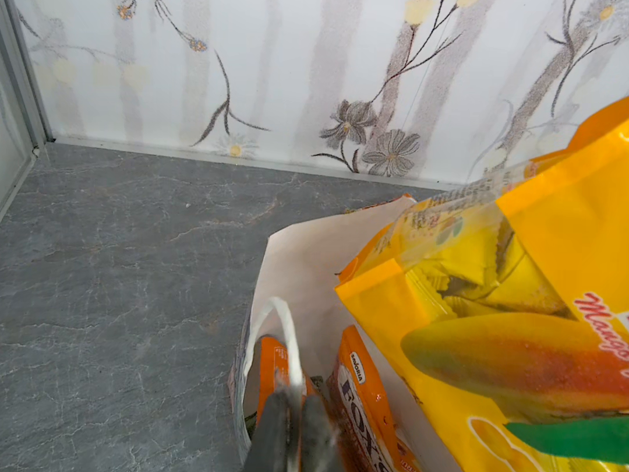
1. I need to know if the yellow mango gummy packet at pixel <601, 326> is closer than 29 centimetres to the camera.
yes
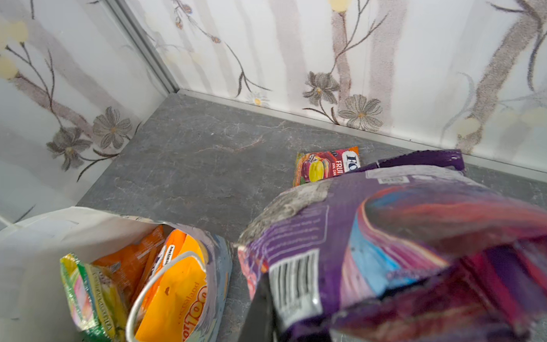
2. I need to know if the surface at <240, 79> is closer than 30 centimetres to the camera.
no
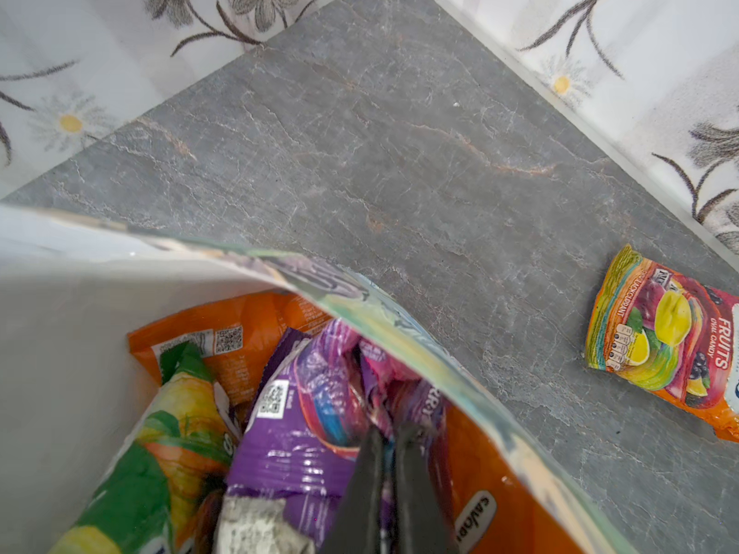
3. I need to know if the purple pkt at pixel <297, 455> is closer than 18 centimetres to the camera.
yes
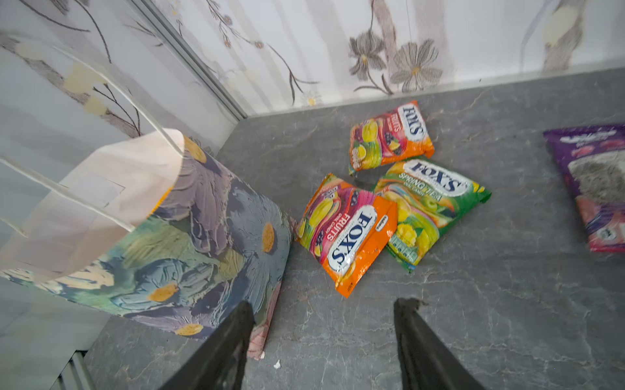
4. I need to know if the surface at <410, 106> is closer than 30 centimetres to the camera.
no
